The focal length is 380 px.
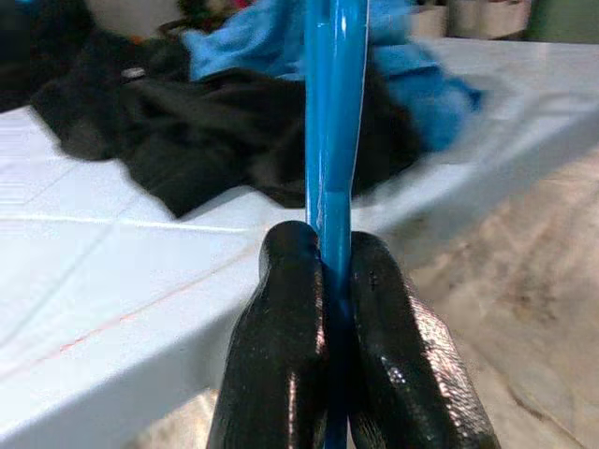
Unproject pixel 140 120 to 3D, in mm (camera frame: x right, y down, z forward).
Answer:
(-104, -65, 243)

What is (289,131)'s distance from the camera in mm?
221

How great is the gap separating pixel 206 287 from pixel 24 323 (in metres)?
0.089

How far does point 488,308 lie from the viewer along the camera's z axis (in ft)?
3.413

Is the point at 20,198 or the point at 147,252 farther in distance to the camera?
the point at 20,198

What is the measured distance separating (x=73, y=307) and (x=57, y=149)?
30.3 centimetres

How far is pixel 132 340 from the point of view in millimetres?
160

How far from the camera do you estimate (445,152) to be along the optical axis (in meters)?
0.262

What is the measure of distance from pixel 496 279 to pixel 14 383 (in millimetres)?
1188

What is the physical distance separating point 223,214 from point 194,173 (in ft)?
0.105

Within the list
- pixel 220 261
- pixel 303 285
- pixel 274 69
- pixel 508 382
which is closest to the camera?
pixel 303 285

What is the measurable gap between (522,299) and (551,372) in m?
0.216

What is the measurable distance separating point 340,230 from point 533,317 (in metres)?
1.119

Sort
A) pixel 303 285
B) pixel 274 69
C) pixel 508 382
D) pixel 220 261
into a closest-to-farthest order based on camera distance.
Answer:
pixel 303 285, pixel 220 261, pixel 274 69, pixel 508 382

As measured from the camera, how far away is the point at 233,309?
168mm

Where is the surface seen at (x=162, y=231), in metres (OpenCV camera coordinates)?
(-0.085, 0.006, 0.230)

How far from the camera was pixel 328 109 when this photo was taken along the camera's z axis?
0.254ft

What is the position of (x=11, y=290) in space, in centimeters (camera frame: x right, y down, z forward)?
(-15.9, 3.7, 20.6)

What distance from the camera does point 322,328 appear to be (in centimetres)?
6.1

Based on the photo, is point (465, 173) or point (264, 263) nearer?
point (264, 263)

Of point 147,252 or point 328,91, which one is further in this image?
point 147,252

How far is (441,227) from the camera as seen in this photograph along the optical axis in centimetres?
21.8

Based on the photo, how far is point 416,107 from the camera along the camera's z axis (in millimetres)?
257
